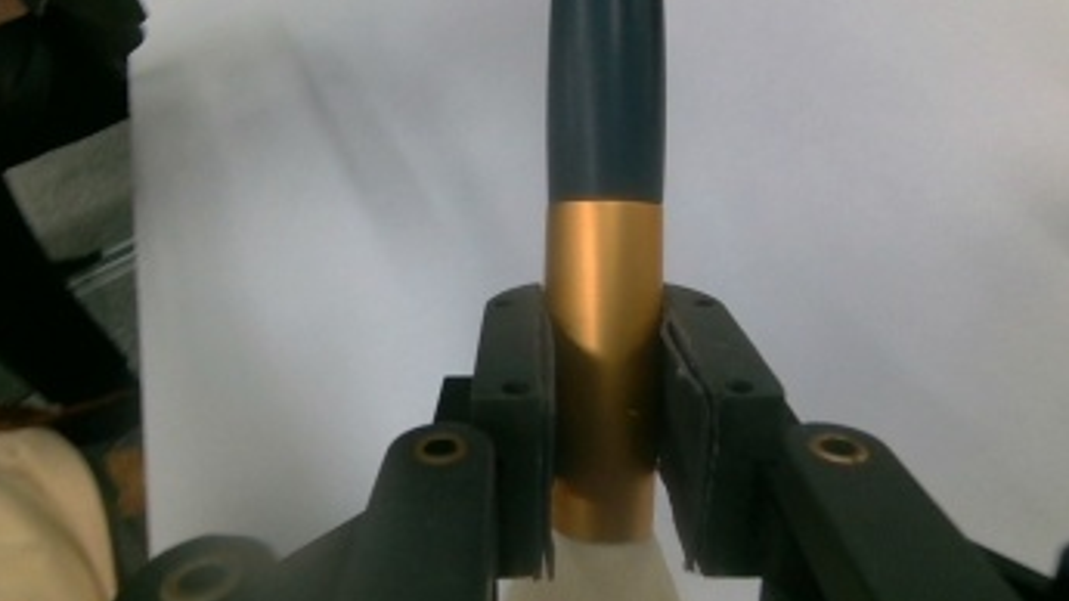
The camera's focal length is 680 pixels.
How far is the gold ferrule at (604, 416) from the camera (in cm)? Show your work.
True size ≈ 4.1 cm
Edges: (604, 202), (604, 540)
Size in pixels = 540 − 202 = 338 px
Distance = focal length × true size / size in pixels = 680 × 4.1 / 338 = 8.2 cm
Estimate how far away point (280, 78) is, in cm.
33.4
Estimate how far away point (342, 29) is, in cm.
34.9
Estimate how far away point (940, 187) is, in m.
0.222
